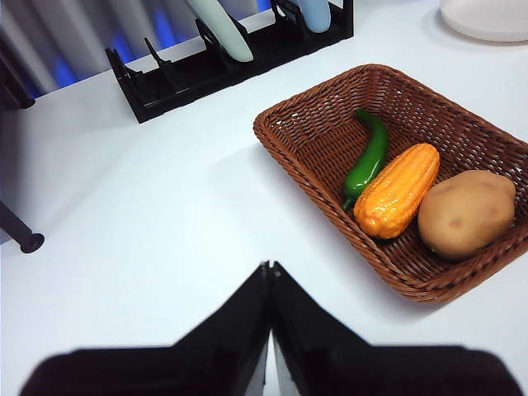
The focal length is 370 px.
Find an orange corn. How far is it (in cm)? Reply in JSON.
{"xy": [388, 205], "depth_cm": 33.4}
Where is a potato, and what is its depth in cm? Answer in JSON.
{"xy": [468, 210], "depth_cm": 30.7}
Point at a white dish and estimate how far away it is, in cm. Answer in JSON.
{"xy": [484, 20], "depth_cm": 63.0}
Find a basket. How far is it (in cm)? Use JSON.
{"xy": [310, 132], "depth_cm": 47.8}
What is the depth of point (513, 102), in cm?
48.7
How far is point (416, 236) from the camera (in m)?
0.364
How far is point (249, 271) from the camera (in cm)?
38.3
